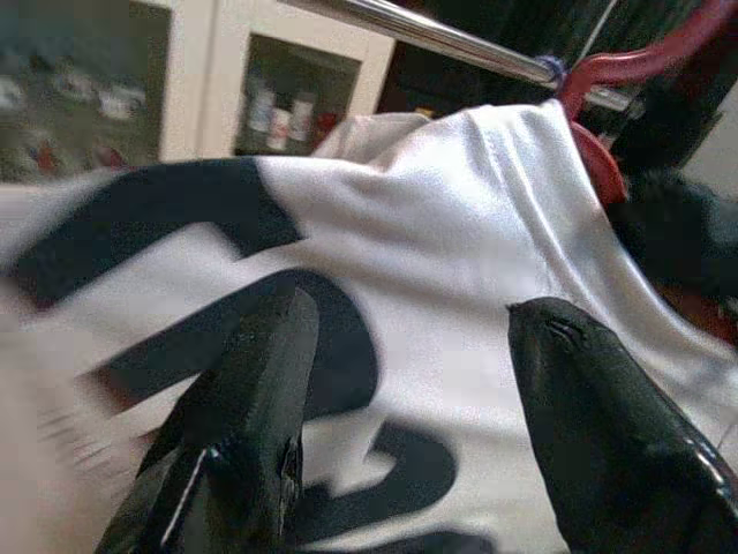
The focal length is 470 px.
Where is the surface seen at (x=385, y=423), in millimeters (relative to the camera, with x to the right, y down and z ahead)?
(5, 55, 183)

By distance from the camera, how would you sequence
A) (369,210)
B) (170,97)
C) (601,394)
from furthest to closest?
(170,97) > (369,210) > (601,394)

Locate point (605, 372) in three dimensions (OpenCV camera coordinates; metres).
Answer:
(0.034, 0.013, 0.069)

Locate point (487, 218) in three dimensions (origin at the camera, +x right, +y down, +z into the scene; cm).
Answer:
(3.6, -2.0, 14.9)

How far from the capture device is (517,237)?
153 millimetres

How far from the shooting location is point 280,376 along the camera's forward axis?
0.07 meters

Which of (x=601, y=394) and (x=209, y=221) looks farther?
(x=209, y=221)

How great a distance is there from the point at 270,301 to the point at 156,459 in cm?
3.6

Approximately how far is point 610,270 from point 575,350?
0.10 meters

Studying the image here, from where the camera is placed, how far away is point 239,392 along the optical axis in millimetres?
65

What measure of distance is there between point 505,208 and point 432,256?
28mm

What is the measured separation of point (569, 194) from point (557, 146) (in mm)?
16

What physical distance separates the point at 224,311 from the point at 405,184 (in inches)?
2.86

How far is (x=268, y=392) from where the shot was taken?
67mm

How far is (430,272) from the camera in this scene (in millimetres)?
154

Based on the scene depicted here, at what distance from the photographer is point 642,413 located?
63mm

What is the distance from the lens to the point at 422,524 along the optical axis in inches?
8.60

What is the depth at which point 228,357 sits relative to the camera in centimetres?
7.3

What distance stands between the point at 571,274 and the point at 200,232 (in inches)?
4.82

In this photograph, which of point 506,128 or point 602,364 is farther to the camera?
point 506,128

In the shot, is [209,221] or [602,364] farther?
[209,221]

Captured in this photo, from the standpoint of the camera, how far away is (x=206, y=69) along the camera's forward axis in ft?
2.59

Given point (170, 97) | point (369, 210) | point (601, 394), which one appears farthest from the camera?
point (170, 97)
